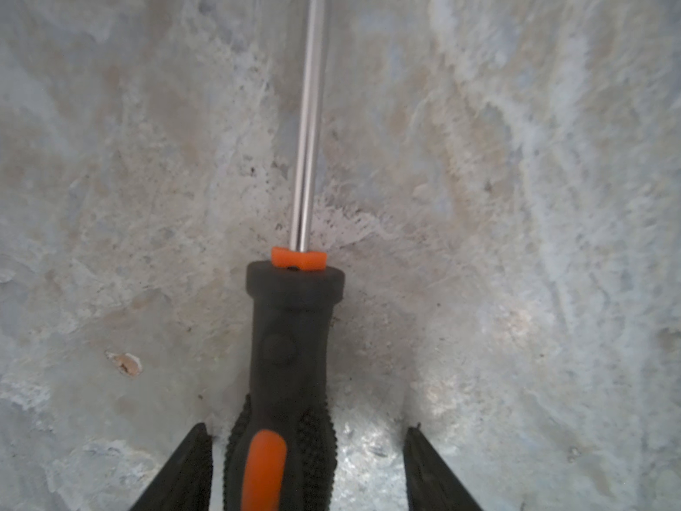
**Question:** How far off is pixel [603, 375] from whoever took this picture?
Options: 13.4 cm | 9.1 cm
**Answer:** 9.1 cm

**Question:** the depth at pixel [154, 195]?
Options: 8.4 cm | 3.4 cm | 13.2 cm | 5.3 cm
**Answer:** 8.4 cm

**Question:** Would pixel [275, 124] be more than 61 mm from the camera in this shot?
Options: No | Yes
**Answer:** Yes

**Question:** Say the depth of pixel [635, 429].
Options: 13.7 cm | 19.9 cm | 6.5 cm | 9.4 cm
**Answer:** 9.4 cm

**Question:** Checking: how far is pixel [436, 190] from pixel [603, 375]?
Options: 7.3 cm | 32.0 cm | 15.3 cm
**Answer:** 7.3 cm

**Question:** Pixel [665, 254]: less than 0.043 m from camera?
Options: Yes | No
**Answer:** No

